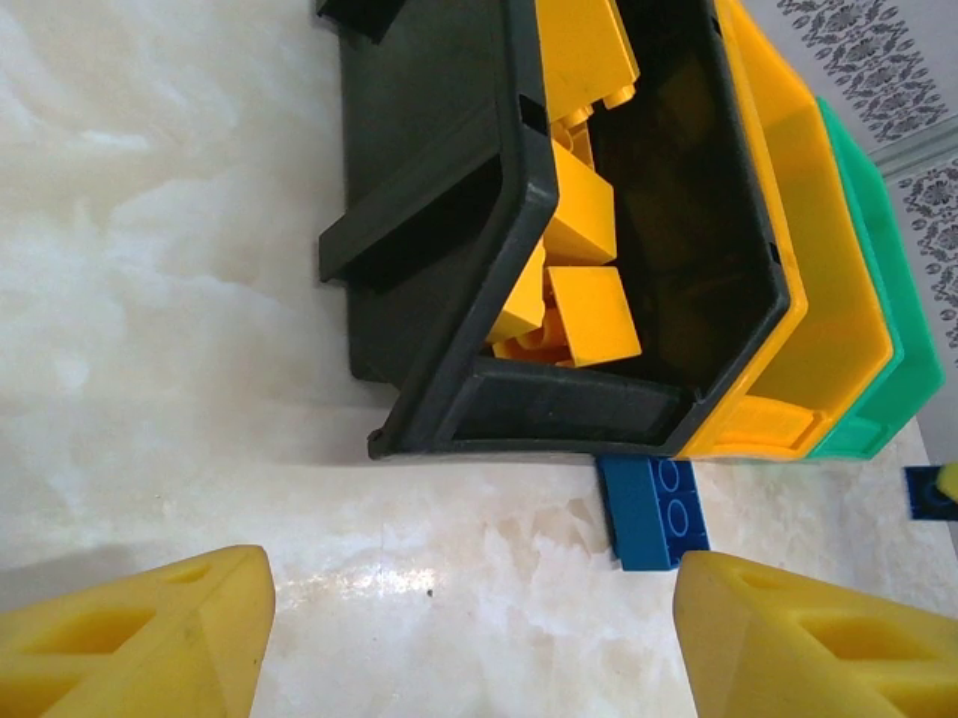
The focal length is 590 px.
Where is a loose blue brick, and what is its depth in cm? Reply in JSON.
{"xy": [656, 509], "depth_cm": 20.3}
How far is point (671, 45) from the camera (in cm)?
21.2
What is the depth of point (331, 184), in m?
0.173
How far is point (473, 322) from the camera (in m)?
0.114
